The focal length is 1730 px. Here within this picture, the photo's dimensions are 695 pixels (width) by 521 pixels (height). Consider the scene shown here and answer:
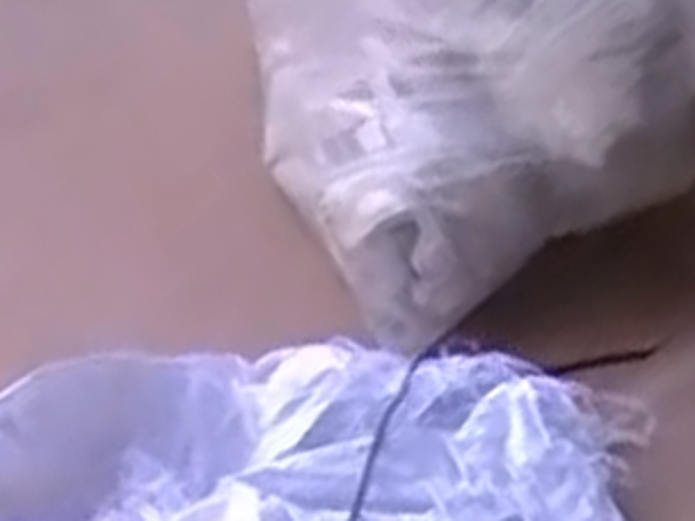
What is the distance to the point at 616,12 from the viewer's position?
1195 millimetres

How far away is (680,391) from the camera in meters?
1.237

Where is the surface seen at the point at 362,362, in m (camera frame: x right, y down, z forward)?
(0.009, 0.069, 1.191)

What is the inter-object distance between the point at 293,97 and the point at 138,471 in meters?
0.397

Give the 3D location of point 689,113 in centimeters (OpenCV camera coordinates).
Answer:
(23.2, -10.2, 124.4)

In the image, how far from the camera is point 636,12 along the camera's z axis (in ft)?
3.904

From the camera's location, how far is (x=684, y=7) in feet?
3.924

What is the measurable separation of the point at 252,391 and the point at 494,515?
17.8 centimetres

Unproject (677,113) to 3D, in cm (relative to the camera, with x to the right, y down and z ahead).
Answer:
(21.8, -9.9, 121.0)

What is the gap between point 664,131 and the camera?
1.227m

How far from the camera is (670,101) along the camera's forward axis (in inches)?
46.89

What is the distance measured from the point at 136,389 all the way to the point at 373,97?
304 millimetres

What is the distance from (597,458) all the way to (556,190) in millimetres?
202

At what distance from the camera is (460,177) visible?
47.46 inches

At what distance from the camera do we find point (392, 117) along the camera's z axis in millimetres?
1268

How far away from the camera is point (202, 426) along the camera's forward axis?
1.123 meters
